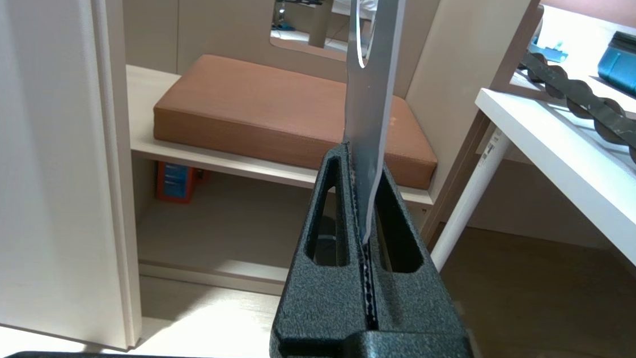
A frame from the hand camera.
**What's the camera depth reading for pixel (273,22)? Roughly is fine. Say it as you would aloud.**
one hundred sixteen centimetres

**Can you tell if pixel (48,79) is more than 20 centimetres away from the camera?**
yes

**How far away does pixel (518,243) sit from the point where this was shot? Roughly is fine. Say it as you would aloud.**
one hundred fifty-eight centimetres

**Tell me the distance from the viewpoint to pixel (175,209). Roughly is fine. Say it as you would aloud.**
one hundred twenty-one centimetres

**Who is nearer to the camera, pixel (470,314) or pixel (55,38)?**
pixel (55,38)

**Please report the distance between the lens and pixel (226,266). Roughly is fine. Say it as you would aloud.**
one hundred nine centimetres

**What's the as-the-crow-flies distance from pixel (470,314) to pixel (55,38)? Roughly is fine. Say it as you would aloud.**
one hundred twenty-eight centimetres

